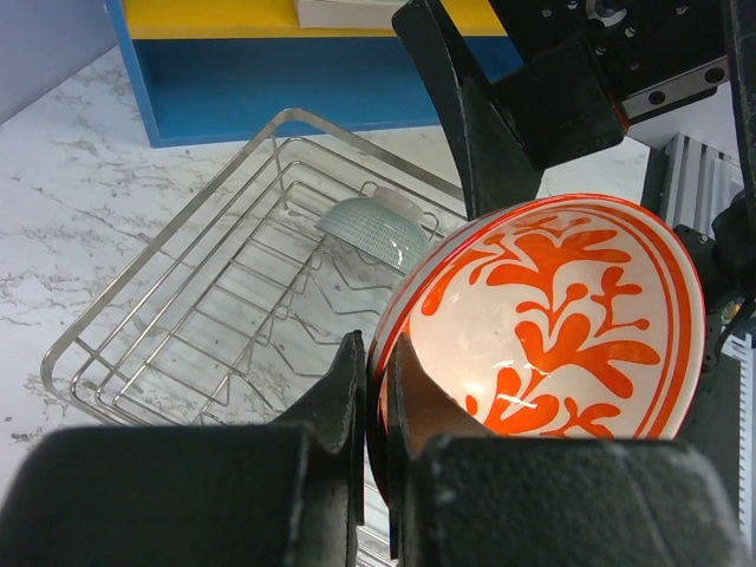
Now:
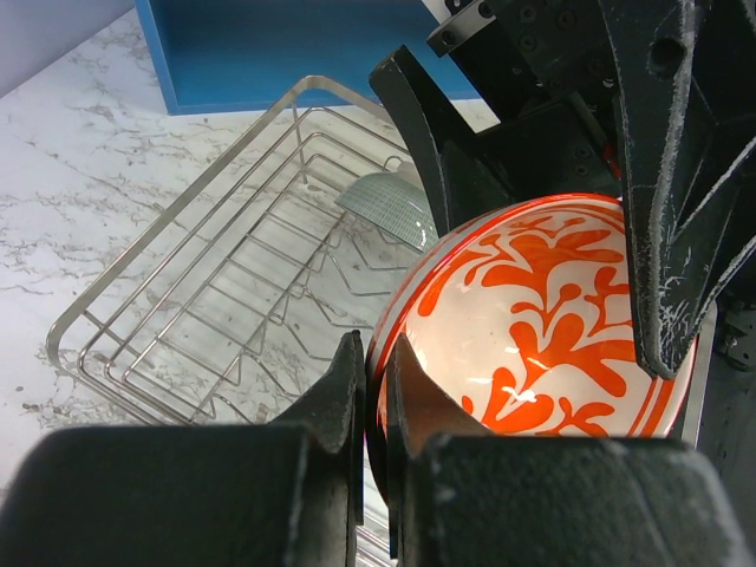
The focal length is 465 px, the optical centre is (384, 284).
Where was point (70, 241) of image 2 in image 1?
[56, 272]
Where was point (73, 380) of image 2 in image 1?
[63, 408]
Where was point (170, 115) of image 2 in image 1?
[153, 147]
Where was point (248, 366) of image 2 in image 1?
[237, 386]
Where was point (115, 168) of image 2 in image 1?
[99, 200]
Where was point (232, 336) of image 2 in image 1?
[219, 358]
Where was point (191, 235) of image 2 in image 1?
[178, 263]
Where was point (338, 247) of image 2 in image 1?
[319, 269]
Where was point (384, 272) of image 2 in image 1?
[364, 291]
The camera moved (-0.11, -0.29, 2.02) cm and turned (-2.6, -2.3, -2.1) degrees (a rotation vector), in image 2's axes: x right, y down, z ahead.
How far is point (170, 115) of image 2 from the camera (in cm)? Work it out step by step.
In image 1: (153, 147)
Lens distortion: small
Without the rotation = (153, 147) rotated by (2.6, 2.3, 2.1) degrees = (178, 119)
Shift in x = 178 - 170 = 8 px, too small to triangulate
Estimated depth ≈ 49.4 cm
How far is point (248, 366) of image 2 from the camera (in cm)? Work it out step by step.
In image 1: (237, 386)
Lens distortion: small
Without the rotation = (237, 386) rotated by (2.6, 2.3, 2.1) degrees = (255, 358)
Shift in y = 358 - 366 = -8 px, too small to triangulate
Estimated depth ≈ 39.6 cm
